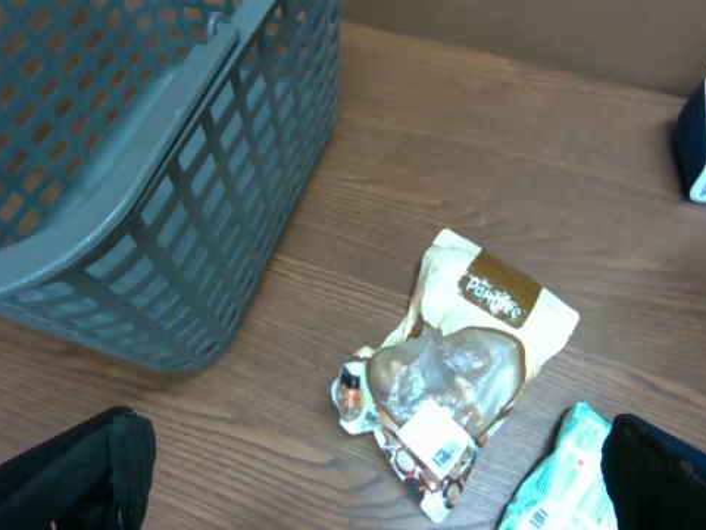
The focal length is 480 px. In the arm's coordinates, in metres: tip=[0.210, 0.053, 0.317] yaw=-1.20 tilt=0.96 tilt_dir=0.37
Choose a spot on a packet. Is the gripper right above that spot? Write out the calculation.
Packet: pixel (425, 390)
Where the gripper would land: (368, 506)
Error right in the picture ≈ 0.045 m
Error up in the picture ≈ 0.083 m
Picture right, in the arm's axes = (cos(yaw), sin(yaw)) = (cos(-1.20), sin(-1.20)) = (0.362, -0.932)
Picture up, in the arm's axes = (-sin(yaw), cos(yaw)) = (0.932, 0.362)
Move = error right × picture right + error up × picture up = 0.045 × (0.362, -0.932) + 0.083 × (0.932, 0.362) = (0.094, -0.012) m
Target = tip + move = (0.210, 0.053) + (0.094, -0.012) = (0.304, 0.041) m
Length of the move = √(0.094² + (-0.012)²) = 0.095 m
Lined up (within 0.02 m)? 0.095 ≥ 0.02, so no
